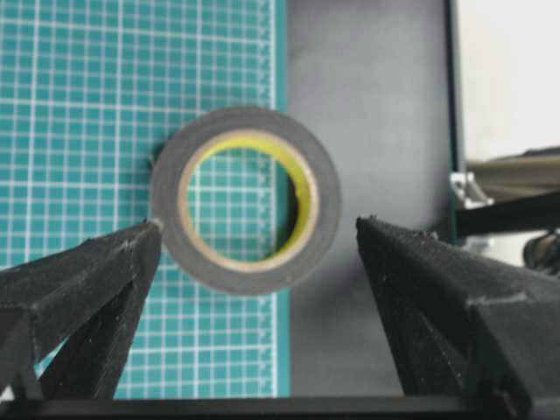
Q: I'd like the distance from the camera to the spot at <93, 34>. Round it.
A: I'd estimate 14 in.
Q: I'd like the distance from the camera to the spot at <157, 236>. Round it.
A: I'd estimate 6 in.
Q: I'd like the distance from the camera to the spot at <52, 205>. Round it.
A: I'd estimate 13 in.
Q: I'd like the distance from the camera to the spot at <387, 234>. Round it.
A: I'd estimate 5 in.
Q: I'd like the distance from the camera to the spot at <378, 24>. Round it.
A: I'd estimate 16 in.
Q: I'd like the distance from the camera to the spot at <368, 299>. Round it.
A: I'd estimate 15 in.
